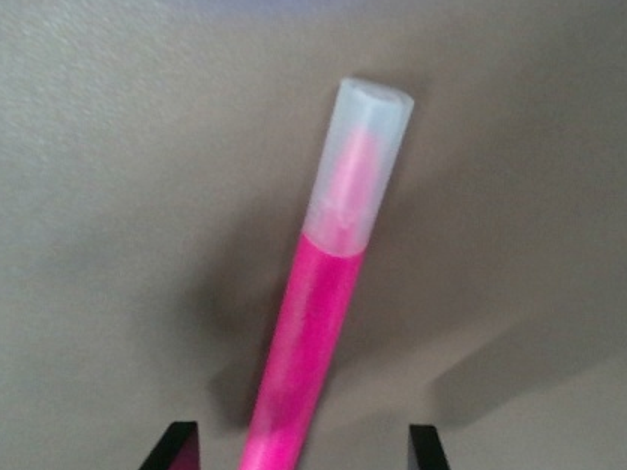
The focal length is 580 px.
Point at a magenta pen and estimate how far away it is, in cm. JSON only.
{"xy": [369, 116], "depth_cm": 12.5}
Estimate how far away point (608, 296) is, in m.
0.152
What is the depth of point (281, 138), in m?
0.132
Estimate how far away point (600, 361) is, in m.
0.161
